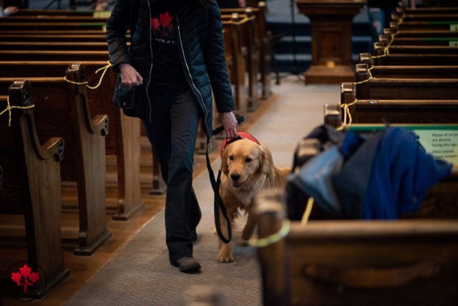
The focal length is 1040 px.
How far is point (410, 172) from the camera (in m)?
2.684
